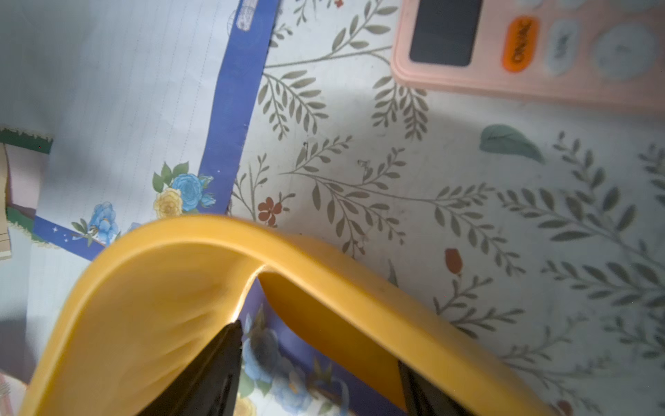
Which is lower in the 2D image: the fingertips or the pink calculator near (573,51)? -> In the 2D image, the fingertips appear lower than the pink calculator near (573,51).
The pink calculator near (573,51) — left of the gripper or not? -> Nope.
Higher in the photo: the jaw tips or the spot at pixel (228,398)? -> The jaw tips are higher in the photo.
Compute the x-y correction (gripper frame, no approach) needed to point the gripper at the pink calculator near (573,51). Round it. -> It's 8 centimeters right and 10 centimeters up in the gripper's frame.
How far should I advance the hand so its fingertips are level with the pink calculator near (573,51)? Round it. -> The pink calculator near (573,51) is 2 centimeters ahead.
